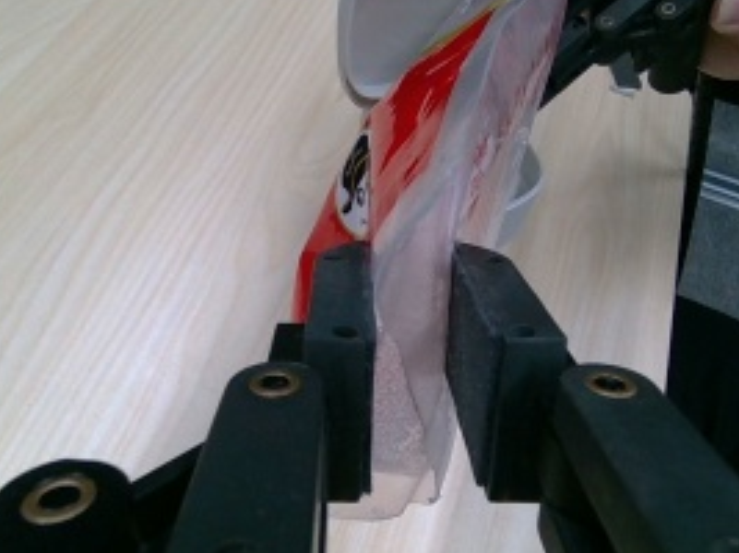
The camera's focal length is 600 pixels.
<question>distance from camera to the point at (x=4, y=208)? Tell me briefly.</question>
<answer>About 372 mm.</answer>
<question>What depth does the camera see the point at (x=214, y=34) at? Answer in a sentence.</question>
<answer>The camera is 476 mm from the point at (x=214, y=34).</answer>
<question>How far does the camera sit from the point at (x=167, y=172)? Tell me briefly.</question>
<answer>399 mm or so.</answer>
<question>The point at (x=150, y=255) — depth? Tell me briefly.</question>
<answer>364 mm or so.</answer>
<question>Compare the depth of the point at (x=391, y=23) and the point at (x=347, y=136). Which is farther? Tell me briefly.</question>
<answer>Probably the point at (x=347, y=136).</answer>
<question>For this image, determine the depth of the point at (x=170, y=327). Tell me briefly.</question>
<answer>About 341 mm from the camera.</answer>
